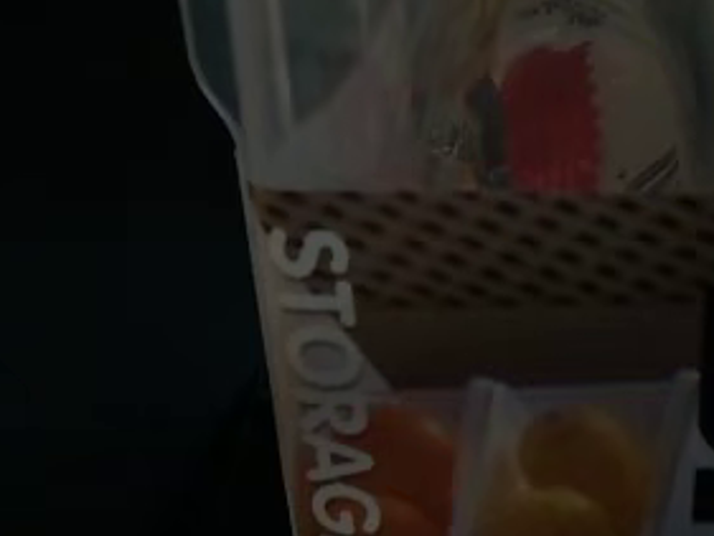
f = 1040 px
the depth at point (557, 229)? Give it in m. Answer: roughly 0.060 m
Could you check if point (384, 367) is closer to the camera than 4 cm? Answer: no
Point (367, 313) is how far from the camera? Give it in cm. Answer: roughly 6.4 cm
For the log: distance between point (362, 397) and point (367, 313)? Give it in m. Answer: roughly 0.005 m
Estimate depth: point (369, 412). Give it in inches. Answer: roughly 2.6 in
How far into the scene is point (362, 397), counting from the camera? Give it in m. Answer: roughly 0.066 m
